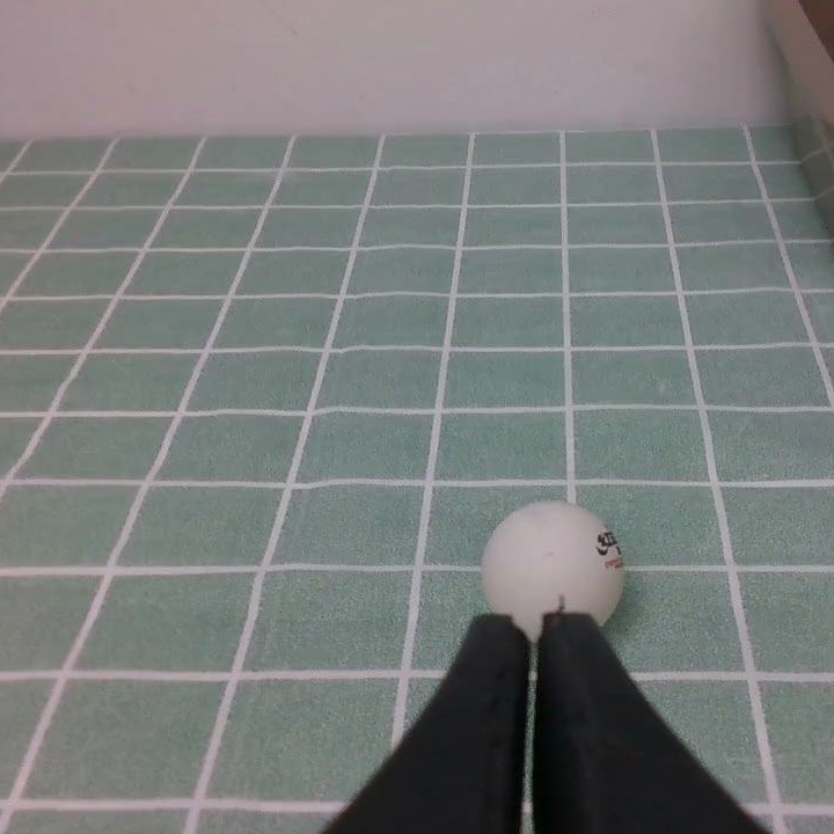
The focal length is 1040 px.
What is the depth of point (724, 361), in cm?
38.1
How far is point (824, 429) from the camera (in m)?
0.35
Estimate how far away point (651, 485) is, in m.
0.33
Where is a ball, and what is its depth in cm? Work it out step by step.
Pixel: (554, 554)
Opposite edges: (483, 584), (620, 550)
Span in pixels = sqrt((620 - 483)^2 + (584 - 550)^2) = 141 px
Real span ≈ 3.8 cm
Depth = focal length * real span / span in pixels = 1040 * 3.8 / 141 = 28.0 cm
